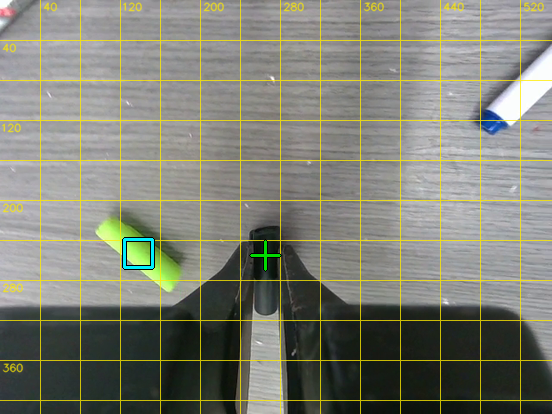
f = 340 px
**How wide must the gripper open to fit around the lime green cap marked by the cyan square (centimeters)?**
1.3 centimetres

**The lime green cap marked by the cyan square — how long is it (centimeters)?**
4.3 centimetres

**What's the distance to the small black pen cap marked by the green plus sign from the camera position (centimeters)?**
14.2 centimetres

